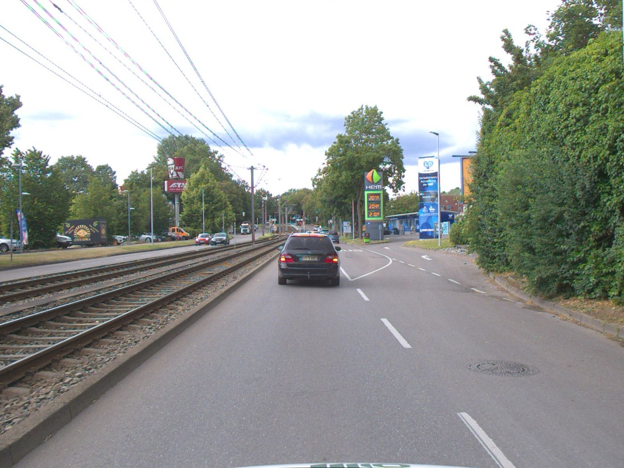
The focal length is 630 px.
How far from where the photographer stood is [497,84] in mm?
20720

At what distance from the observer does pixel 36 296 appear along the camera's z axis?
14860mm

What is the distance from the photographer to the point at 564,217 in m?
12.2

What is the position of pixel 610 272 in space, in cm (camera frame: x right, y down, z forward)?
(554, 68, 1155)

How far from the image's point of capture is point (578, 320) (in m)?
10.9

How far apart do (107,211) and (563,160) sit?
62.2 meters

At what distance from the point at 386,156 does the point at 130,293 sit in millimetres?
66153

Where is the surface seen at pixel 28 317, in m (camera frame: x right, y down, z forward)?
(-4.92, 1.38, 11.08)

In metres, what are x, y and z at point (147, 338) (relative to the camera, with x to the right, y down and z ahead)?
(-2.16, 1.31, 8.34)

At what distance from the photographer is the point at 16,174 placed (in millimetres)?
53621

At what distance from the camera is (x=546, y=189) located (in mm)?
12966

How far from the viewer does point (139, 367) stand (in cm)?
705

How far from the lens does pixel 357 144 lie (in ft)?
260

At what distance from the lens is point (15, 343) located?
8716 mm

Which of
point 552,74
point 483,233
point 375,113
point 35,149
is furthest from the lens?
point 375,113

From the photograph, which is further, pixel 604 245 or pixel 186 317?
pixel 604 245

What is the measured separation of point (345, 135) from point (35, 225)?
3566cm

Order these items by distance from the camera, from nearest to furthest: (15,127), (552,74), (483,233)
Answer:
(552,74) → (483,233) → (15,127)

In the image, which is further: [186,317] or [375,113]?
[375,113]

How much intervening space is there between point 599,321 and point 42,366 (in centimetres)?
833

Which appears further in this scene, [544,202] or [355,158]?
[355,158]

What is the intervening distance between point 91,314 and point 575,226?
9228 millimetres

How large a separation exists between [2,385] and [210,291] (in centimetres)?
931
